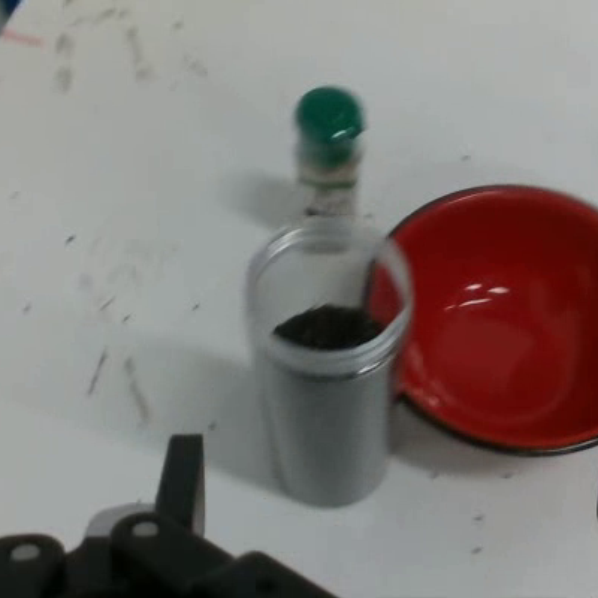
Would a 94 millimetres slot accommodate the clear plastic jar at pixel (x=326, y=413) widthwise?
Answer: Yes
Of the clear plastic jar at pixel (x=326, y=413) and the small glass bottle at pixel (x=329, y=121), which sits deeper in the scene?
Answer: small glass bottle
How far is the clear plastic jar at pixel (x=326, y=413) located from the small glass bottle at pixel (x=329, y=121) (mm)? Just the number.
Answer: 173
